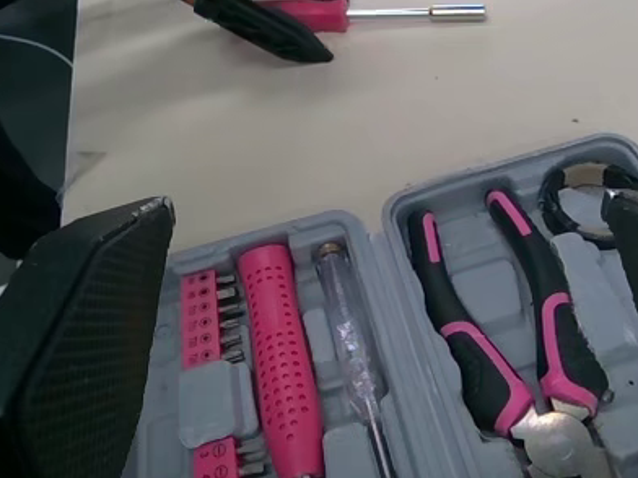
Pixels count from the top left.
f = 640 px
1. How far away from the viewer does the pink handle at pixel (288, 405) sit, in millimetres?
Somewhere near 235 mm.
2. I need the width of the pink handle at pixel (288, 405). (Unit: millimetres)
About 21 mm, judging by the image.
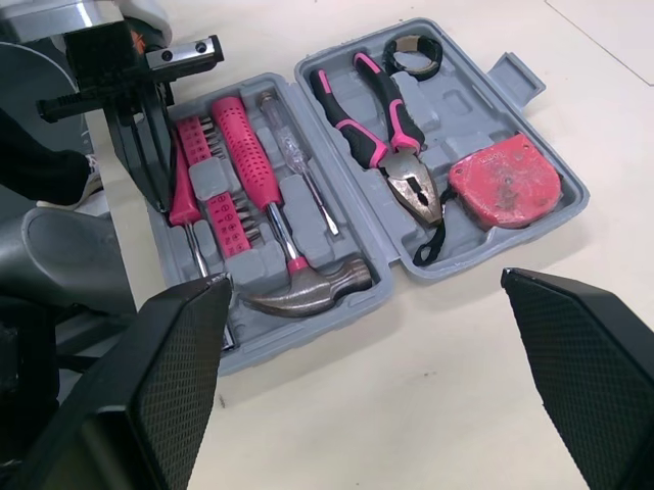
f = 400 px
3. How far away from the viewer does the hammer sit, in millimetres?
Somewhere near 224 mm.
